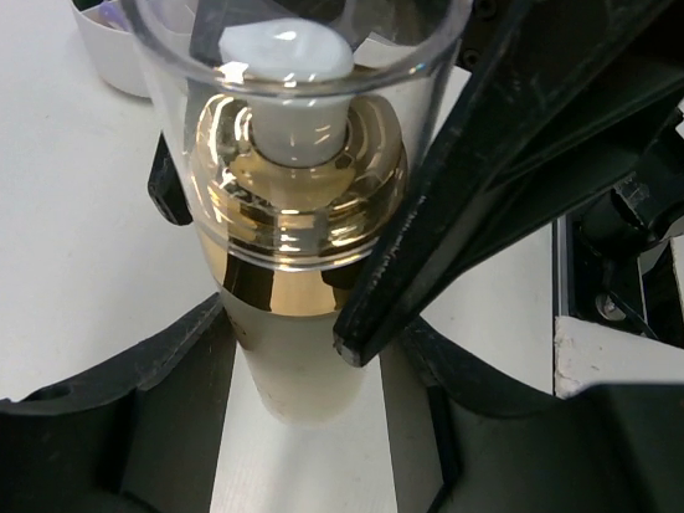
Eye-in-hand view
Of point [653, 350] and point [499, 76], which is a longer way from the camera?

Point [653, 350].

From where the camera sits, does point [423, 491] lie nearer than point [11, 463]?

No.

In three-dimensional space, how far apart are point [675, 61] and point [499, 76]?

4.5 centimeters.

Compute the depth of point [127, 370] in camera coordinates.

8.5 centimeters.

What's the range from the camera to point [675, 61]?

8.5 centimeters.

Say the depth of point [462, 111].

6.6 centimeters.

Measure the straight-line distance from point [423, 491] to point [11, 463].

6.2 centimeters.

